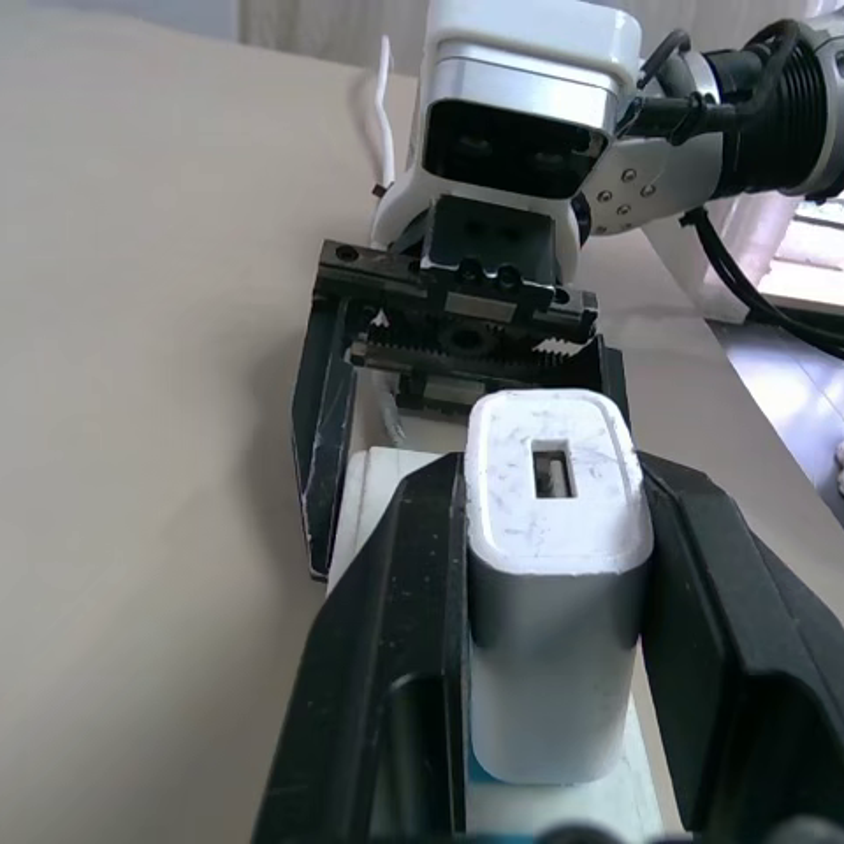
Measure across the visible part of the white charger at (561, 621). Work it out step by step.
True span ≈ 5.9 cm
Edges: (556, 388), (565, 784)
Span in the image = √((565 - 556)² + (784 - 388)²) = 396 px
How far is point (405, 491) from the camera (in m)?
0.09
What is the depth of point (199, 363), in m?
0.22
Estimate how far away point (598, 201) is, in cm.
25.3
